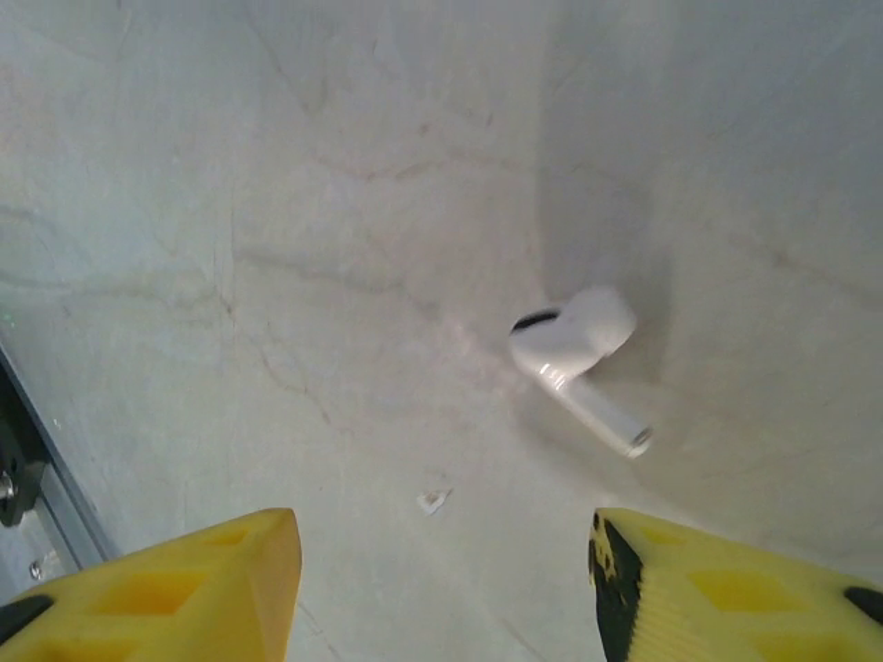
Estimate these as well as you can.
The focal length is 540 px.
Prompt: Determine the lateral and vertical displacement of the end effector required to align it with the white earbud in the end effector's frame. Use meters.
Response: right 0.023 and up 0.022

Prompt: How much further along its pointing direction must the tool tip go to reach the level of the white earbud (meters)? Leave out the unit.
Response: 0.029

